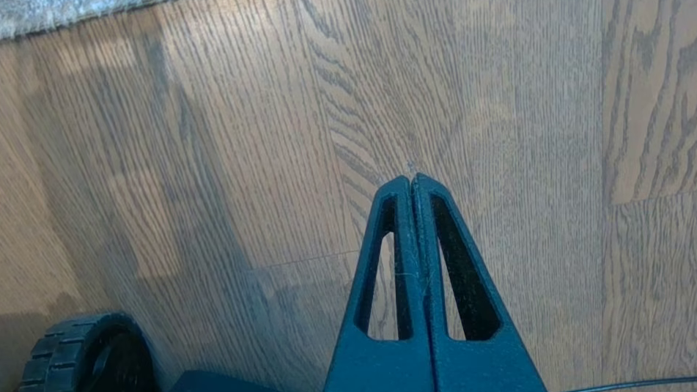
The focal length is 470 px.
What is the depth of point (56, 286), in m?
0.519
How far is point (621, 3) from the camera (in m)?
0.390
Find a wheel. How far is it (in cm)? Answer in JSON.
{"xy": [89, 366], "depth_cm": 44.6}
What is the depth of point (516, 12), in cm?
39.4
